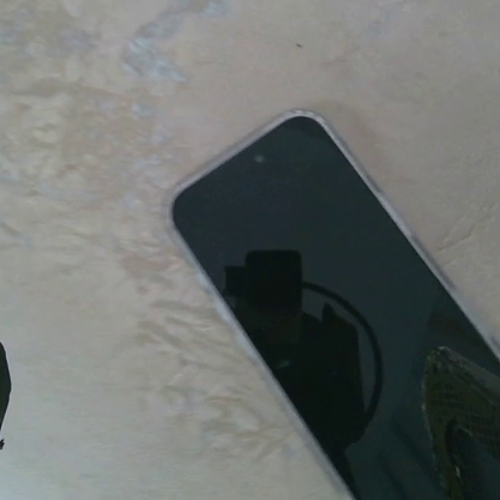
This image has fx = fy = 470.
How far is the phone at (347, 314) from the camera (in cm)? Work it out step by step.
Real size ≈ 7.1 cm
Endpoints: (271, 373), (426, 255)
Size in pixels = √((426 - 271)² + (373 - 255)²) = 195 px
Distance = focal length · real size / size in pixels = 470 · 7.1 / 195 = 17.1 cm
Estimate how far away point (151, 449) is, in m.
0.179
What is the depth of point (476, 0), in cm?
20.1
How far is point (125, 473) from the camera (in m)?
0.178
